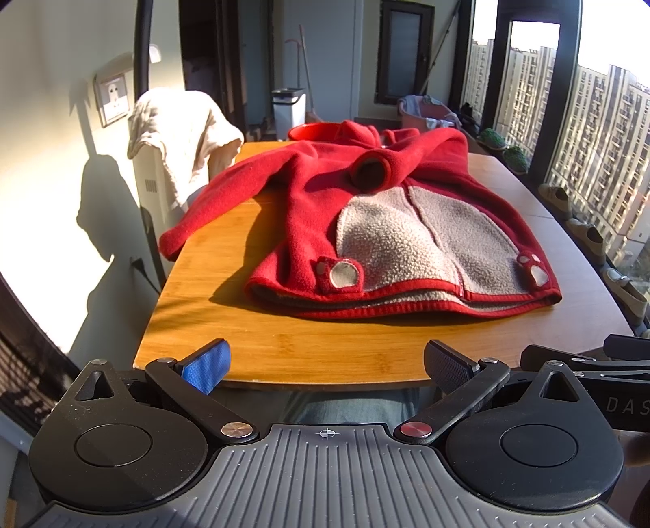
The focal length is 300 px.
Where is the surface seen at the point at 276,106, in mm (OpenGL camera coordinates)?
(-352, 1135, -1917)

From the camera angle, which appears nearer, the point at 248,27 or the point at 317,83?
the point at 248,27

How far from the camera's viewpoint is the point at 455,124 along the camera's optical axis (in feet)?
5.912

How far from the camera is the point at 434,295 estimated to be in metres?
0.267

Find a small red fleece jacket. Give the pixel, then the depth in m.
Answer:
(389, 227), 0.312 m

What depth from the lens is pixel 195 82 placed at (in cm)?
188.1

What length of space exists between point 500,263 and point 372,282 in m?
0.162

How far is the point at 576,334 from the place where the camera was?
26.0cm

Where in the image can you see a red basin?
[313,131]

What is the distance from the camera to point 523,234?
35.0cm

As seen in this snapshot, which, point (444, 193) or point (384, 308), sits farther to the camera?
point (444, 193)

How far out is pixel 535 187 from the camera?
121.2cm

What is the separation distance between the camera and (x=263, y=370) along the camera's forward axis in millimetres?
242

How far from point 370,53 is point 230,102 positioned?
135.4 centimetres

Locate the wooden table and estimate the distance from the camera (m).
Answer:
[284, 349], 0.258 m

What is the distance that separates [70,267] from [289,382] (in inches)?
19.80

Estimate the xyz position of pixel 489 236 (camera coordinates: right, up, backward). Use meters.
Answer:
(0.212, 0.039, -0.353)

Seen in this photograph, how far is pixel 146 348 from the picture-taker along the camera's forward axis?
24.9 cm

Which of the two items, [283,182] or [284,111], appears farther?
[284,111]

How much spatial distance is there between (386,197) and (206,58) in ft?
7.785

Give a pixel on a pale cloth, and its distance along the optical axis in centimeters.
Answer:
(178,134), 39.0 centimeters
